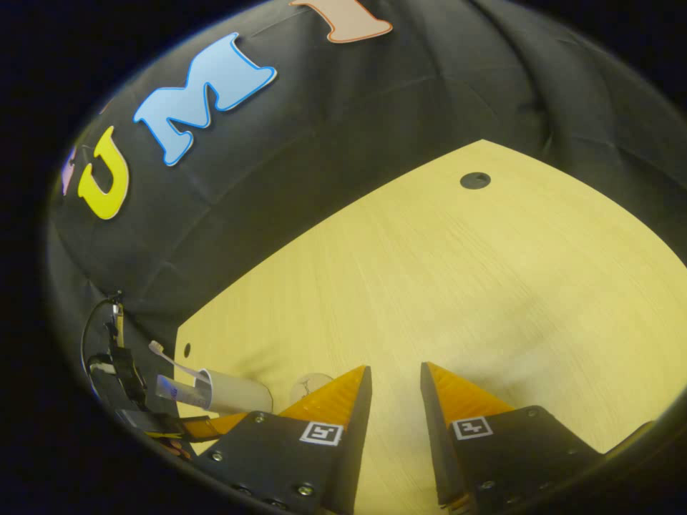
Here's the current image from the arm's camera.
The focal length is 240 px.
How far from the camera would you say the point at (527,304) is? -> It's roughly 181 mm from the lens.
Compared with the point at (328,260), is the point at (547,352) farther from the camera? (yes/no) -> no
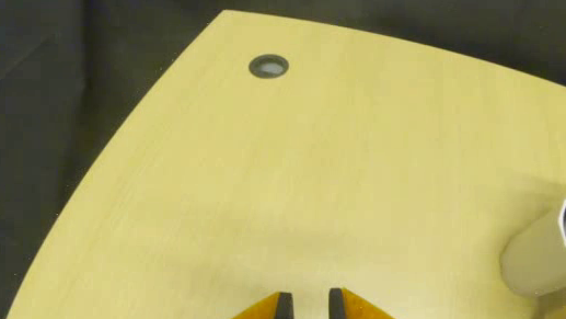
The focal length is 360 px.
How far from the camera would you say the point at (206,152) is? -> It's roughly 379 mm from the lens.
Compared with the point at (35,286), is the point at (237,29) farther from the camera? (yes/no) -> yes
